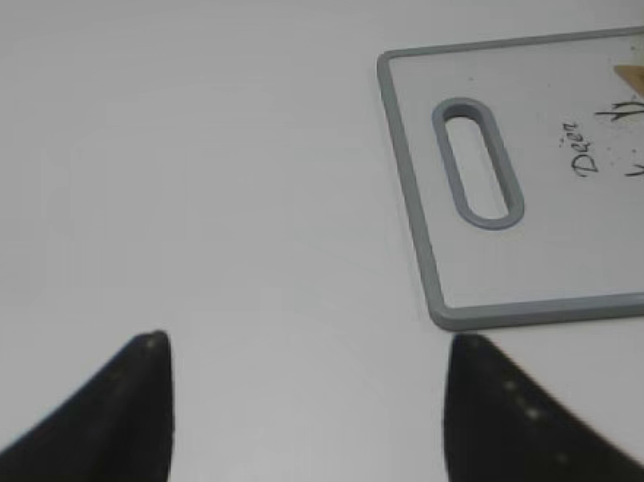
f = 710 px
<question>What lateral offset separates the board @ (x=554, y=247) from the gripper's fingertips? Give it in cm. Format: JSON Positive means right.</question>
<answer>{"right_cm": 13.9}</answer>
<question>Estimate depth: the board. Give it in cm. Format: JSON</question>
<answer>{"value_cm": 39.4}</answer>
